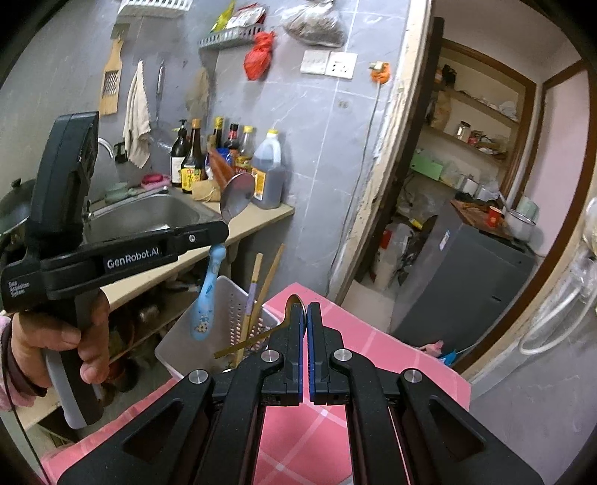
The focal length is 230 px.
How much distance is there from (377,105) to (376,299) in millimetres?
1374

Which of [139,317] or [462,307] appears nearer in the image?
[139,317]

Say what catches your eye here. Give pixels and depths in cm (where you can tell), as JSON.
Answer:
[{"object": "open doorway", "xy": [466, 186], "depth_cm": 134.5}, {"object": "pink checked cloth", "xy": [358, 347]}, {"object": "white perforated utensil basket", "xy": [233, 298], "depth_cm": 24.8}, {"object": "gold spoon", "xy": [293, 300]}, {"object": "steel sink", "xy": [156, 216], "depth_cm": 73.3}, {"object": "dark cabinet", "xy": [459, 283], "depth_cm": 88.6}]

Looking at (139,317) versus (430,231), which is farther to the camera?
(430,231)

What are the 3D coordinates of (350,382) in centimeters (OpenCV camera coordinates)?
(1.7, 4.4, 6.6)

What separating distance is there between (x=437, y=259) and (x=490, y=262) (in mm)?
281

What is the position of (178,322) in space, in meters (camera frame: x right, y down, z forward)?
(-0.107, 0.063, 0.175)

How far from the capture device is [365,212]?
67.5 centimetres

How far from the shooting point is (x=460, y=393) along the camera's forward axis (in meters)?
0.289

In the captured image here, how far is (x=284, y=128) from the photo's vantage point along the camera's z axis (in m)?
0.680

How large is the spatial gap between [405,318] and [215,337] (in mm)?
1133

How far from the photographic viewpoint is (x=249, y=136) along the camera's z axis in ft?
2.407

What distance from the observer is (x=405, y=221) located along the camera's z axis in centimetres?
167.4

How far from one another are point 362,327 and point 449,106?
187.3cm

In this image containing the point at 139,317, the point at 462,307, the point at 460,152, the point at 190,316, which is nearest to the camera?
the point at 190,316

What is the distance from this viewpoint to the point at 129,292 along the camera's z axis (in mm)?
357

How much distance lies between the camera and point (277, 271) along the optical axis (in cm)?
96.3

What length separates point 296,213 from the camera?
794mm
